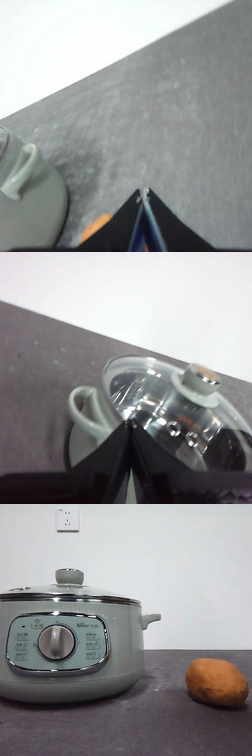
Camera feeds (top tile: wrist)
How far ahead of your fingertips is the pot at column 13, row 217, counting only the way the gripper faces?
It's 147 millimeters.
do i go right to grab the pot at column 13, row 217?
no
